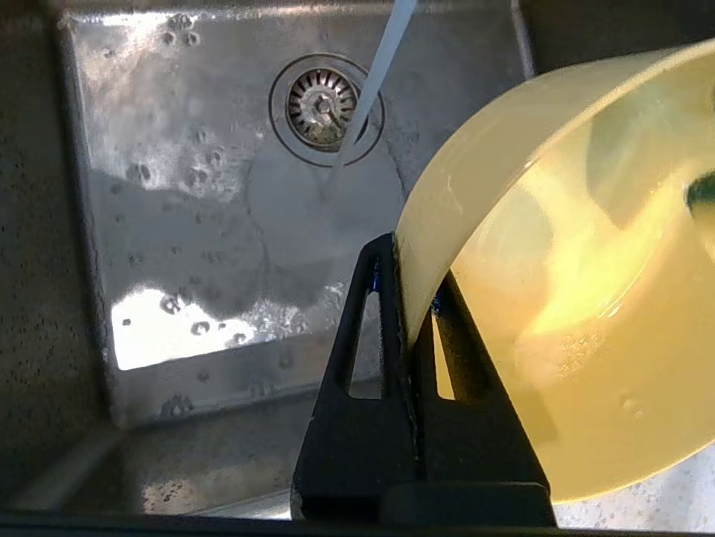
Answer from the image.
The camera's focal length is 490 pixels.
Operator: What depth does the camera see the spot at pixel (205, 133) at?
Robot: roughly 17.0in
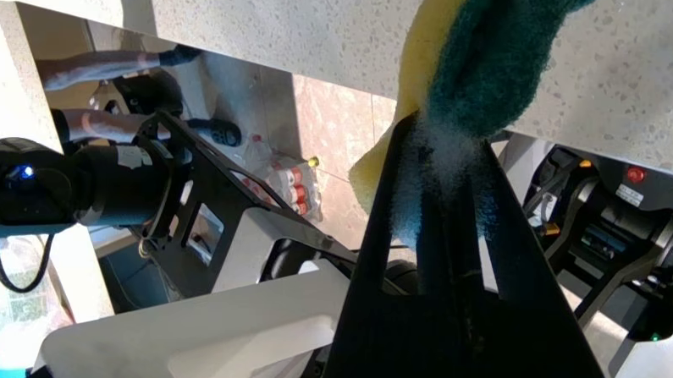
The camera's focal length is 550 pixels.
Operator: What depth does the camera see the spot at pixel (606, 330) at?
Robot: roughly 44.9in
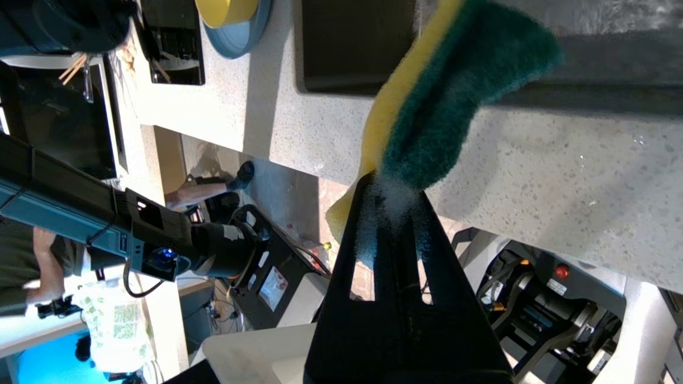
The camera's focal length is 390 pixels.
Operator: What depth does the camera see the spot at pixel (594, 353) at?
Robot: roughly 36.7in
